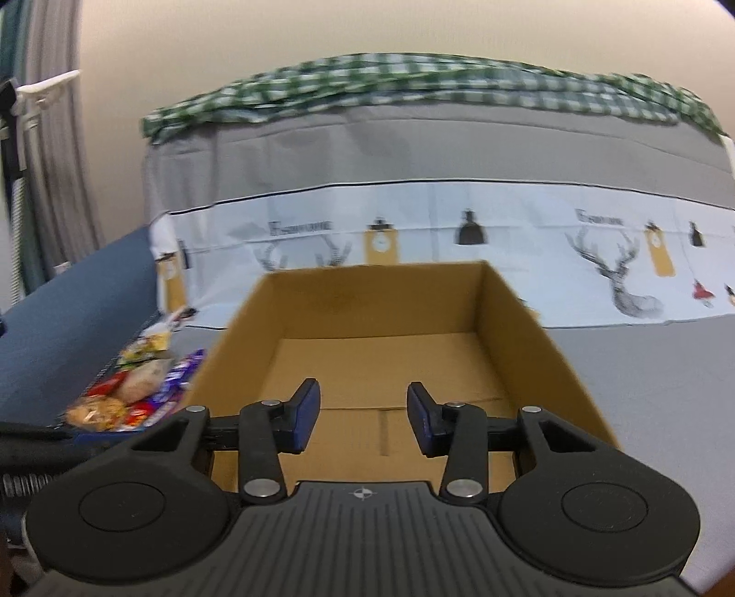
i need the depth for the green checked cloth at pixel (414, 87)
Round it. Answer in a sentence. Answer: It's roughly 56cm from the lens.
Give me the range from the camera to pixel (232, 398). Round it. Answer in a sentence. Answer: The camera is 29cm from pixel (232, 398).
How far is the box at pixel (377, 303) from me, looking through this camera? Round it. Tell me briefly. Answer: 43cm from the camera.
